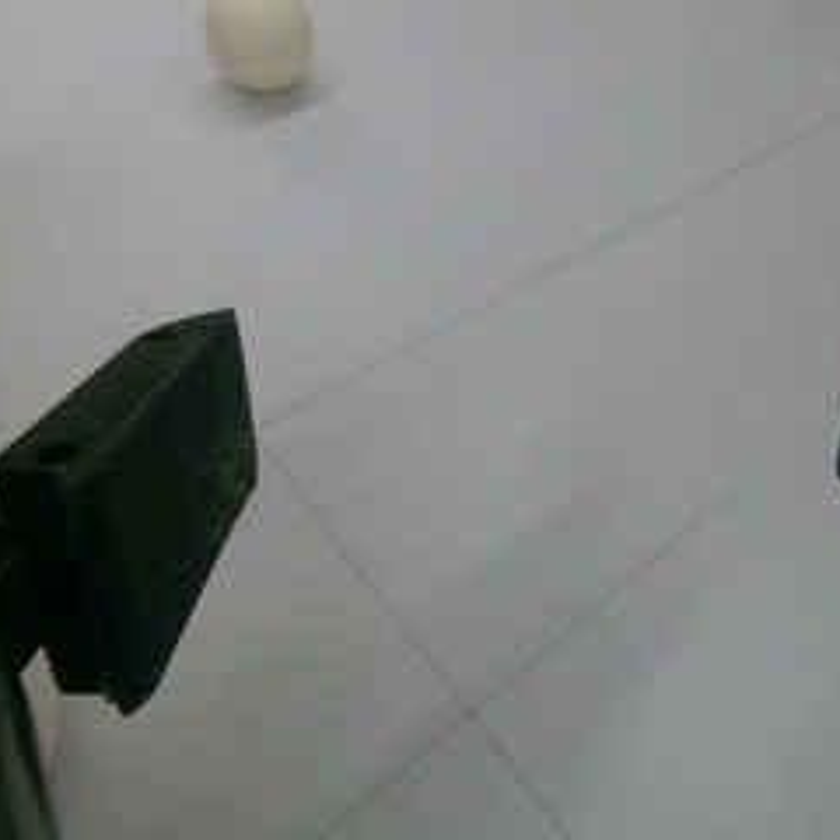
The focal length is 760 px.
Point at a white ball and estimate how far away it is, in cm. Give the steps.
Location: (274, 40)
Opposite edges: (208, 47), (313, 47)
Size in pixels = 313 - 208 = 105 px
Real size ~ 3.8 cm
Distance from the camera = focal length * real size / size in pixels = 760 * 3.8 / 105 = 27.5 cm
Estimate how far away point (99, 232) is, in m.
0.239
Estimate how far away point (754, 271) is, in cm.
25.5
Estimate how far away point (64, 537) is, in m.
0.068
